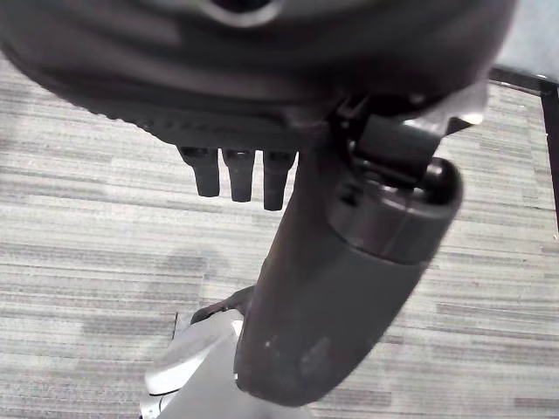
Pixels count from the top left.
[request] What's the depth of pixel (438, 276) in this frame?
[1] 69.7 centimetres
[2] 42.4 centimetres
[reply] 1
[request] What's the distance from my viewpoint to pixel (132, 302)?
[1] 94.3 centimetres
[2] 158.9 centimetres
[3] 55.9 centimetres
[4] 33.2 centimetres
[reply] 3
[request] Which lies at the greater depth: pixel (84, 285) or pixel (375, 331)?
[1] pixel (375, 331)
[2] pixel (84, 285)
[reply] 2
[request] Please tell me the depth of pixel (485, 321) as seen from the camera.
[1] 44.8 centimetres
[2] 108.2 centimetres
[3] 69.6 centimetres
[4] 28.8 centimetres
[reply] 3
